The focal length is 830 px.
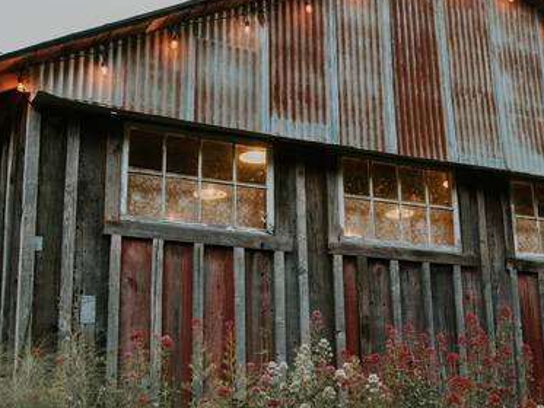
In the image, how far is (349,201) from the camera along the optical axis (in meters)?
8.33

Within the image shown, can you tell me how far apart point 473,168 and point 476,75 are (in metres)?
1.16

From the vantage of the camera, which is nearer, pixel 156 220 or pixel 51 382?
pixel 51 382

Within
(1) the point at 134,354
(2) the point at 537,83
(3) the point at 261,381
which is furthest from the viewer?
(2) the point at 537,83

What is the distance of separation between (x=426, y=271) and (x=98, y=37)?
3866 mm

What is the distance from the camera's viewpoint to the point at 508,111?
925 cm

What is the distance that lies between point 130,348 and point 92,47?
101 inches

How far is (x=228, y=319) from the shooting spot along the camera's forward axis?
24.4ft

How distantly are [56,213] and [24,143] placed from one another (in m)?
0.65

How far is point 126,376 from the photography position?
17.9ft

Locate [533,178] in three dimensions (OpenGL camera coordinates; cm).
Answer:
(300, 29, -923)

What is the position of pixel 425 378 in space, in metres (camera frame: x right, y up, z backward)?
(0.82, -0.93, -4.39)

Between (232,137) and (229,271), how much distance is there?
1283 mm

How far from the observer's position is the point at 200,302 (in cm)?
735

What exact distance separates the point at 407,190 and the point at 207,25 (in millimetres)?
2652

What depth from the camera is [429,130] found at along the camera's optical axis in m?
8.69

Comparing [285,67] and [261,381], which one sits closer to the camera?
[261,381]

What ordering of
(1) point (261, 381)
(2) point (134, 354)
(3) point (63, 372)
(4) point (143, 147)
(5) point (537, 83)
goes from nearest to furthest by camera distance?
(1) point (261, 381) < (3) point (63, 372) < (2) point (134, 354) < (4) point (143, 147) < (5) point (537, 83)

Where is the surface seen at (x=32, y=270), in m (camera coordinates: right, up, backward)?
(-1.86, -0.52, -6.91)

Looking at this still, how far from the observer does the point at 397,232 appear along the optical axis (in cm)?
848

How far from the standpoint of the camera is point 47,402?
13.2 ft

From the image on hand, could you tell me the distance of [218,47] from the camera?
7.90 m

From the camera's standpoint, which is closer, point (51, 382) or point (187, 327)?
point (51, 382)
